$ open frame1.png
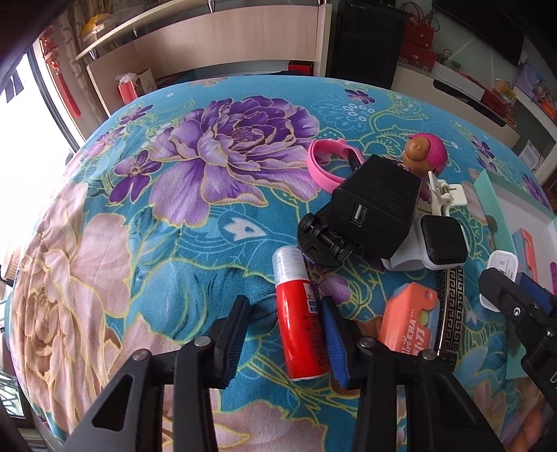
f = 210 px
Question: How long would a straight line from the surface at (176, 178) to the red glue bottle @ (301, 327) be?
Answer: 16.3 cm

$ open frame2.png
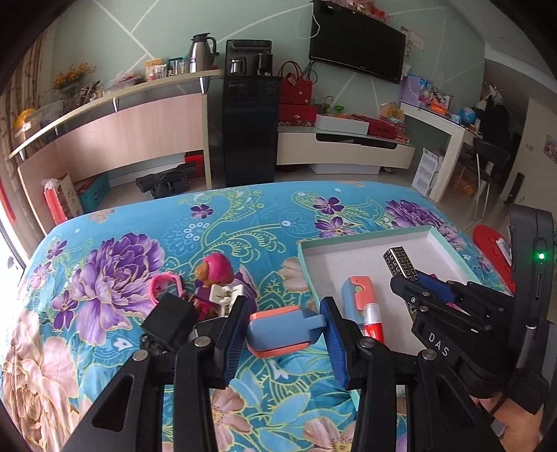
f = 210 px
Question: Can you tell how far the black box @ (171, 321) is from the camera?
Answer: 17.0 cm

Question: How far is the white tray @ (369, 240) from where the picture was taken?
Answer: 33.1 cm

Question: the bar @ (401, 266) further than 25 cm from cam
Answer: No

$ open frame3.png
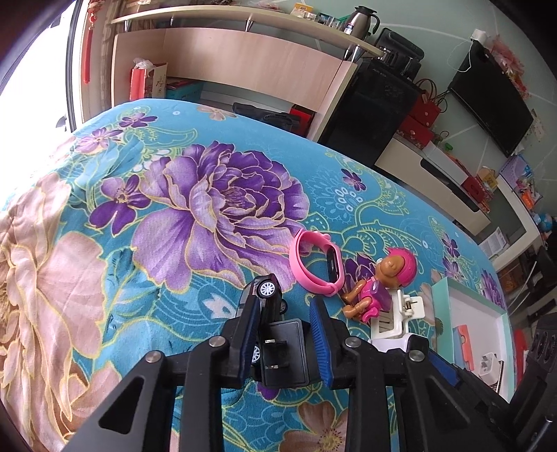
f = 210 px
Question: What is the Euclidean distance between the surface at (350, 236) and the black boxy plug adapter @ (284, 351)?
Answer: 17.2 cm

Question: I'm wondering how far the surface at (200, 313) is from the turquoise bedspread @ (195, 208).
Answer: 10.0 cm

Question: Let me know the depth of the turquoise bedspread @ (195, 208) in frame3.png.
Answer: 18.9 cm

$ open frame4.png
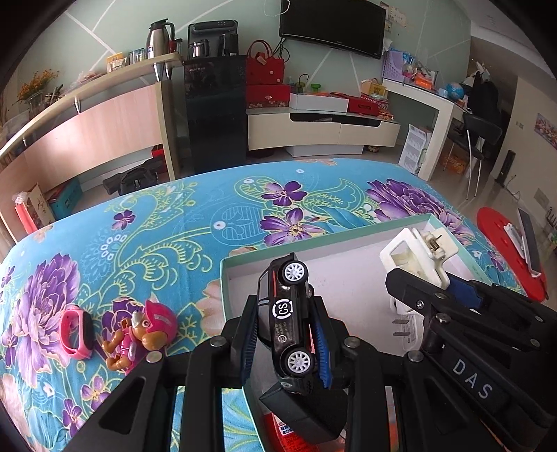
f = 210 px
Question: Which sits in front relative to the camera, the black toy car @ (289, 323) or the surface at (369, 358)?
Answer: The surface at (369, 358)

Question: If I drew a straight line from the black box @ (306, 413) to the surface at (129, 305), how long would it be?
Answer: 19.5 cm

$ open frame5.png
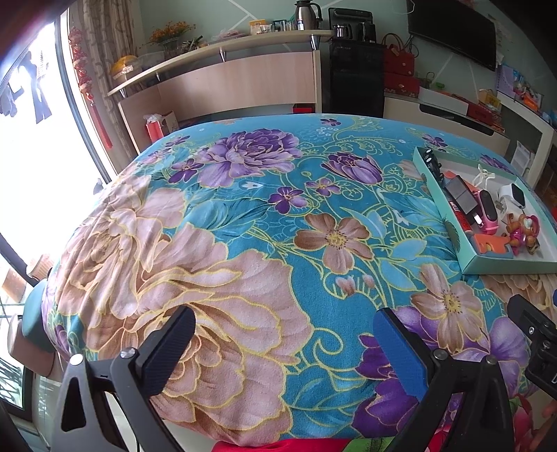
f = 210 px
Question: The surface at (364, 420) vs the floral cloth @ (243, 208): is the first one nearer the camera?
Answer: Yes

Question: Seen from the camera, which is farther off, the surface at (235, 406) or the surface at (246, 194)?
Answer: The surface at (246, 194)

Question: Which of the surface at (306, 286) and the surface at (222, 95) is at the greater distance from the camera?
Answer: The surface at (222, 95)

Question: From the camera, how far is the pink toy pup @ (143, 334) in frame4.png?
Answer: 13.4 cm

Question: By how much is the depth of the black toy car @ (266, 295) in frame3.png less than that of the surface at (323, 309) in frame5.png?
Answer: 2.4 cm

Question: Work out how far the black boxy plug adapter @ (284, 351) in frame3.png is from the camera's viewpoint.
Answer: 10.1 cm

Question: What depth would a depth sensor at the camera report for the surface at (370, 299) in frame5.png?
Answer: 15.9 cm

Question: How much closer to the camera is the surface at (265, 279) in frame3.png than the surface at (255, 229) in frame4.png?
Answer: 11.2 cm

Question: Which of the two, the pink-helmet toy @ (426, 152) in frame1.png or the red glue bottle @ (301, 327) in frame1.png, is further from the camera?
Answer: The pink-helmet toy

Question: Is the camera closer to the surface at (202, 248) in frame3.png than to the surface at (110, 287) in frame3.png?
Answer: No

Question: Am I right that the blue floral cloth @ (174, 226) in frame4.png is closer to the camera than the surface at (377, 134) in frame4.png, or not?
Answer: Yes

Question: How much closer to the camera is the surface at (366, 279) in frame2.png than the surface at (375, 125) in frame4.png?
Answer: 111.0 cm

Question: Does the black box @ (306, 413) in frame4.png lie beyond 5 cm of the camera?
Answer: Yes

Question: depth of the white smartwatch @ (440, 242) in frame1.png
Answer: 9.9 cm

